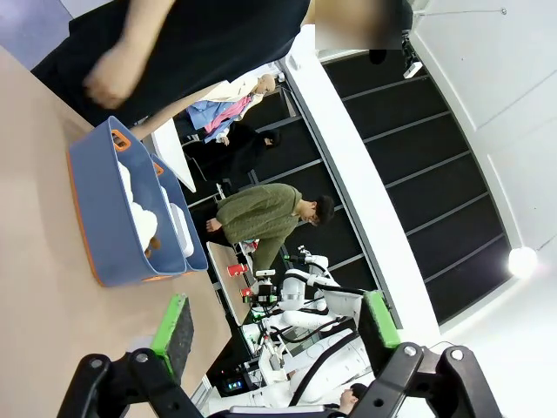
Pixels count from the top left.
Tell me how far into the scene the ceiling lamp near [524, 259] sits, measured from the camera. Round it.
3.3m
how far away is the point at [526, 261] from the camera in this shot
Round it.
3.3m
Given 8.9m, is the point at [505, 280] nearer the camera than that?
Yes
